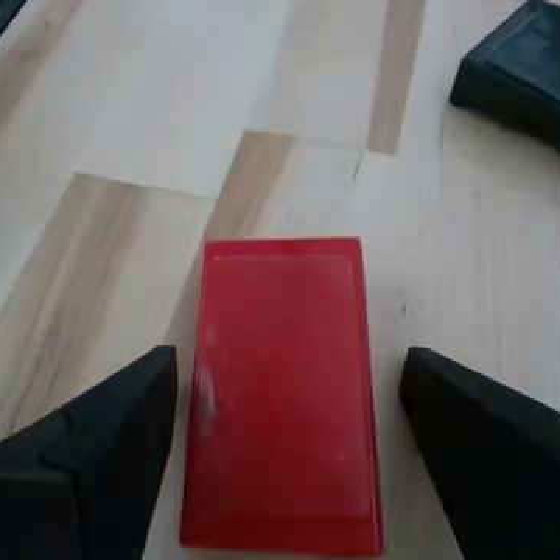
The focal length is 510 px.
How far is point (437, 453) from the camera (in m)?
0.091
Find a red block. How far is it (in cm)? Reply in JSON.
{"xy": [280, 495], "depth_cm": 8.2}
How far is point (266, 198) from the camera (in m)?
0.123
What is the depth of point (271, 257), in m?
0.102
